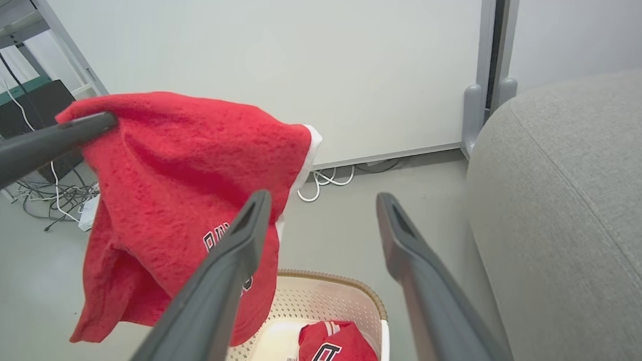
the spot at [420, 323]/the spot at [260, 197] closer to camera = the spot at [420, 323]
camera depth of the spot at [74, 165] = 164.1 centimeters
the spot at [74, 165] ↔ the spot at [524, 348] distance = 224.7 centimeters
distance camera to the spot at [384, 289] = 55.8 centimeters
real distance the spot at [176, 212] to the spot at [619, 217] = 32.9 centimeters
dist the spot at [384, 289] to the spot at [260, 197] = 53.4 centimeters
